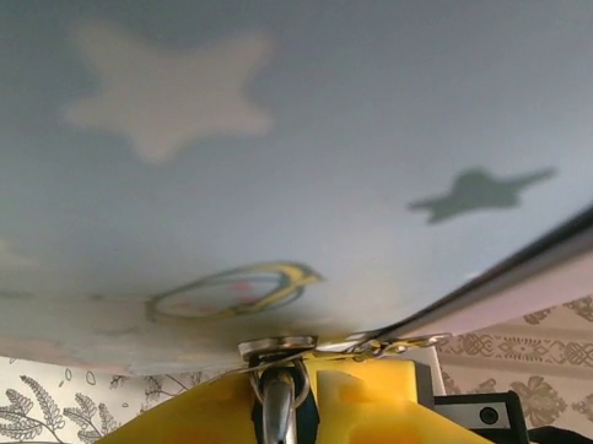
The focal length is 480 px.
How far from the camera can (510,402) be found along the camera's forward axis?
0.168 meters

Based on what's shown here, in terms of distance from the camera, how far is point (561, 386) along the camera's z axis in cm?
66.5

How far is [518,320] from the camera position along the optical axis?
0.708 m

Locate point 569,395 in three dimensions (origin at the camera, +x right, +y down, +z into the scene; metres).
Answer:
(0.370, 0.236, 0.660)

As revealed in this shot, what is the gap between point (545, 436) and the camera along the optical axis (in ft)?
0.727

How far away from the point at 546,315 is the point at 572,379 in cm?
9.0

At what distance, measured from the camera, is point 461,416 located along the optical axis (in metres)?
0.169

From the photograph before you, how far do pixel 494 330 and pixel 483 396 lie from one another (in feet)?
1.935

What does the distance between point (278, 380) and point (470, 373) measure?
0.697 meters

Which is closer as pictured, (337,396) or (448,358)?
(337,396)

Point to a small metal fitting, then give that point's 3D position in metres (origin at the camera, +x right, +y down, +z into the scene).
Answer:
[278,348], at (-0.003, 0.021, 0.080)

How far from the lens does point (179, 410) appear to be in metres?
0.074

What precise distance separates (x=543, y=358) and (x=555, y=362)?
16mm

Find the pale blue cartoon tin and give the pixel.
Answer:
[251, 104]

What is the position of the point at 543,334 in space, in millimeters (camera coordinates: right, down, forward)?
(353, 161, 696)

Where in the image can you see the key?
(278, 411)

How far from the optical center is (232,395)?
0.079 metres

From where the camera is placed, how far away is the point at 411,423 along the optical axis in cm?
7.0
